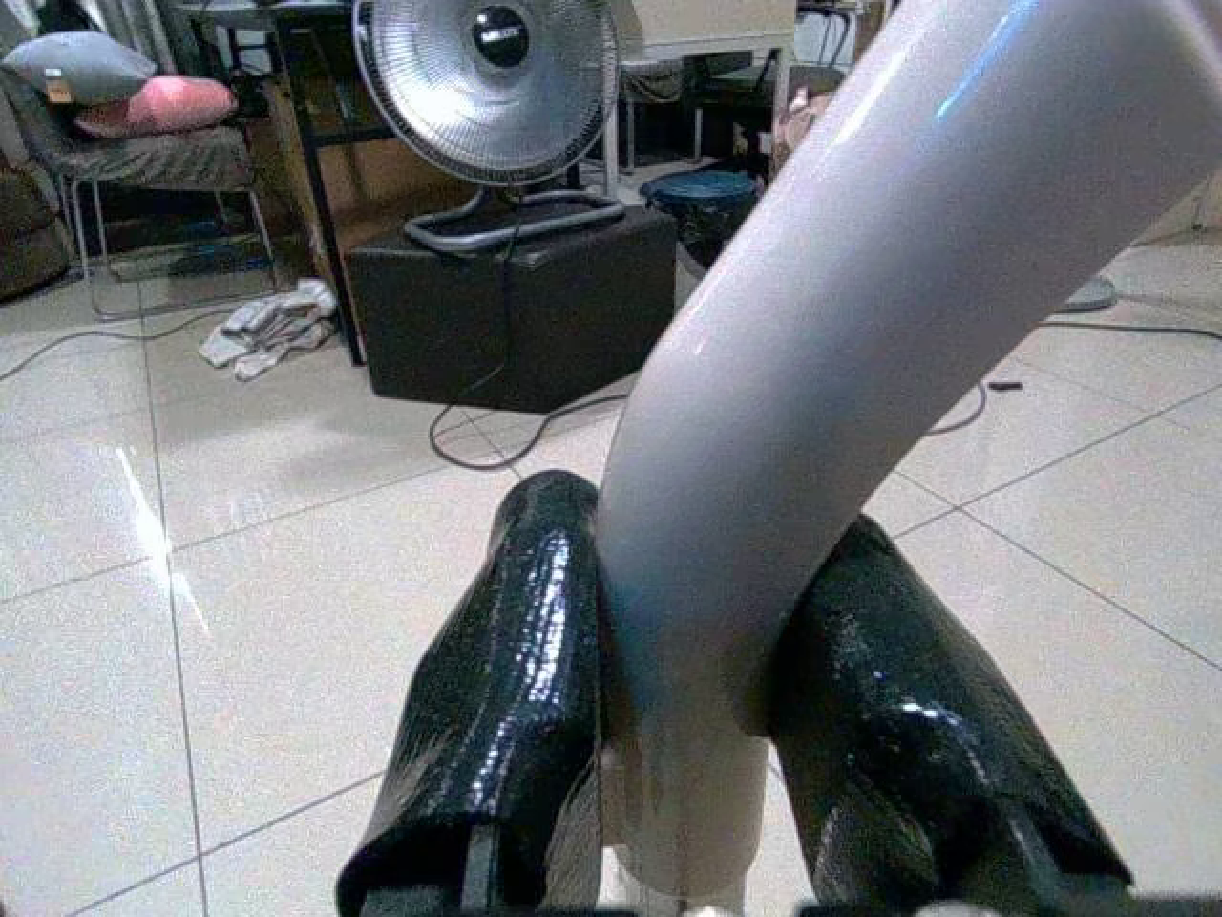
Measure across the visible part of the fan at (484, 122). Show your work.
True size: about 37.3 cm
Edges: (391, 126), (607, 119)
Size in pixels = sqrt((607 - 391)^2 + (126 - 119)^2) = 216 px
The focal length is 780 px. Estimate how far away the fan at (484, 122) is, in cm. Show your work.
Depth = focal length * true size / size in pixels = 780 * 37.3 / 216 = 134.7 cm
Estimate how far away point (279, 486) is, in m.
1.240
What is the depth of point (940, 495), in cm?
113.0
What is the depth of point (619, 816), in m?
0.091
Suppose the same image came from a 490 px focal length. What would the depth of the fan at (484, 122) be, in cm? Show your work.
Depth = focal length * true size / size in pixels = 490 * 37.3 / 216 = 84.6 cm
